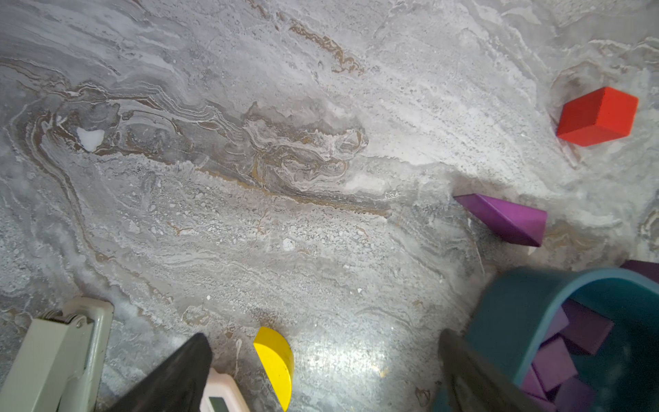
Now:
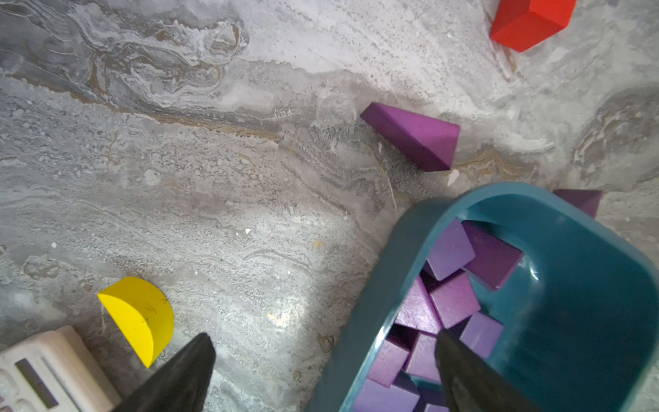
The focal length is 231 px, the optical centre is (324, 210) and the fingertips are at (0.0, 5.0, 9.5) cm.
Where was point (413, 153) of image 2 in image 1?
[503, 231]
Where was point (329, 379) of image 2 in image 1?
out of view
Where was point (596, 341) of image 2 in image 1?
out of view
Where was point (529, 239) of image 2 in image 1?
[617, 310]
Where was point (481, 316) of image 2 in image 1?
[574, 380]
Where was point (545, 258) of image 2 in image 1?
[633, 328]
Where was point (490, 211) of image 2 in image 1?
[587, 286]
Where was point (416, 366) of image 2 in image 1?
out of view
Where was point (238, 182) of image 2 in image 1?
[354, 249]
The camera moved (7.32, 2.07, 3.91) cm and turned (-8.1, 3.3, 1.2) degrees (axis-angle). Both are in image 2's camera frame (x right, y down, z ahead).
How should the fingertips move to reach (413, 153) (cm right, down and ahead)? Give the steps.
Same point in image 1: (503, 231)
Lens distortion: small
With the camera's turn undone = (503, 231) rotated by (8.1, -3.3, -1.2) degrees = (482, 195)
Shift in x = 482 − 413 = 69 px
Pixels from centre = 482 − 324 = 158 px
Depth = (focal length × move right − pixels from centre × move ahead) / shift = (231 × 7.32 − 158 × 3.91) / 69 = (1690.92 − 617.78) / 69 = 1073.14 / 69 = 15.6 cm
Right of the camera ≈ 6.0 cm
Down from the camera ≈ -3.6 cm
Offset = (right, down, depth) − fingertips = (6.0, -3.6, 15.6) − (0.0, 5.0, 9.5) = (6.0, -8.6, 6.1) cm
Between the fingers? no
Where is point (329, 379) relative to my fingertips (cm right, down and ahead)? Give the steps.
Same point in image 1: out of view, so can't triangulate
Estimated depth ≈ 15.4 cm
Right of the camera ≈ 0.4 cm
Down from the camera ≈ 10.5 cm
Offset = (right, down, depth) − fingertips = (0.4, 10.5, 15.4) − (0.0, 5.0, 9.5) = (0.4, 5.5, 5.9) cm
Between the fingers? no
